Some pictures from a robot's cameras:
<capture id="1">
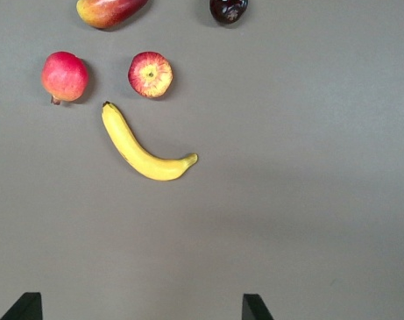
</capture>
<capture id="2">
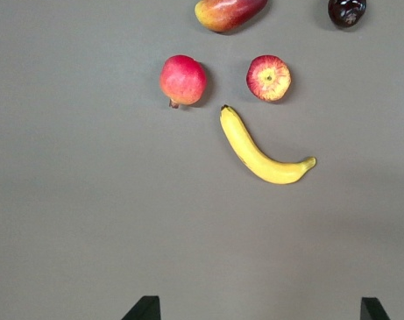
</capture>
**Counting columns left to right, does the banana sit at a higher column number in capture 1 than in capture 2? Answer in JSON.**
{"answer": "no"}

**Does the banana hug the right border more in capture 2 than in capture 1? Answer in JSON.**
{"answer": "yes"}

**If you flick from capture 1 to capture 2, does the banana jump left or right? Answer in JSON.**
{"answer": "right"}

